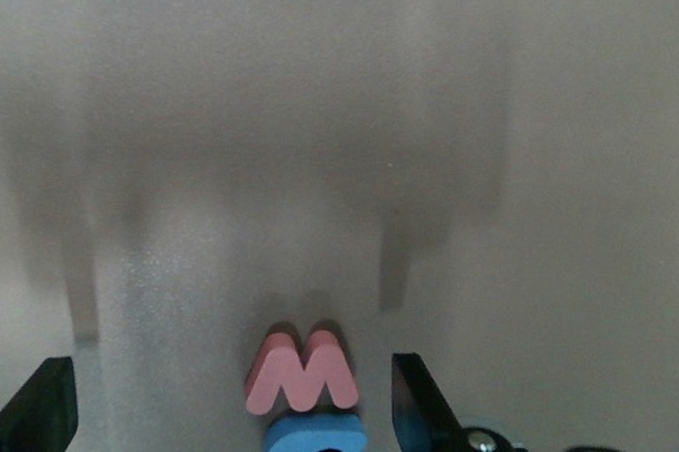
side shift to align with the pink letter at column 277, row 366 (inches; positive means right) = 0.5
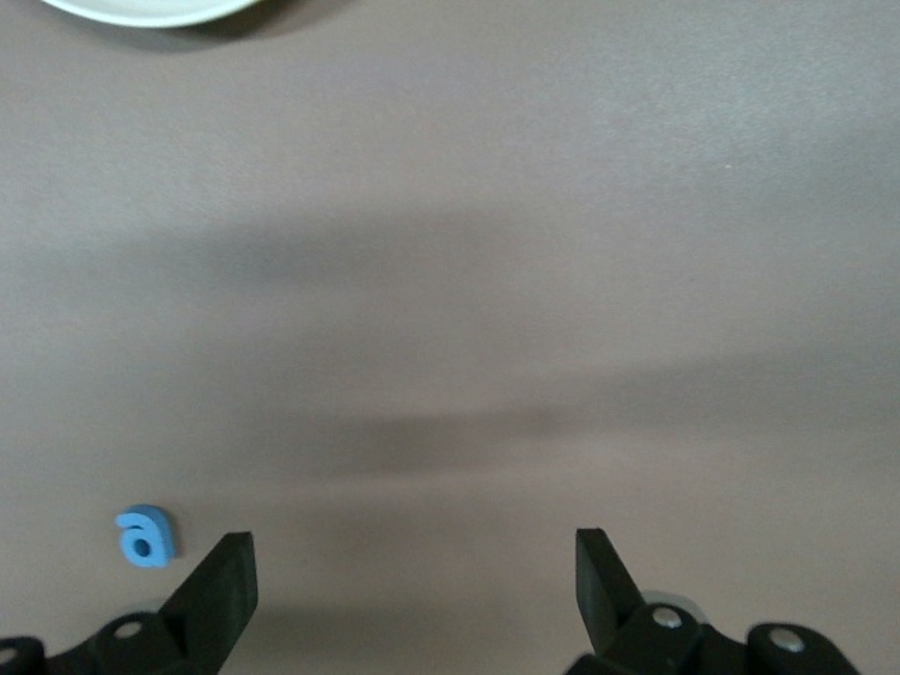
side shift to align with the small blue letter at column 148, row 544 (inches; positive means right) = -6.0
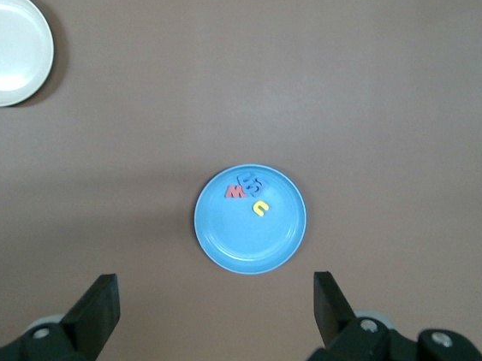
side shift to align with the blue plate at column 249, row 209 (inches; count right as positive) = 1.3
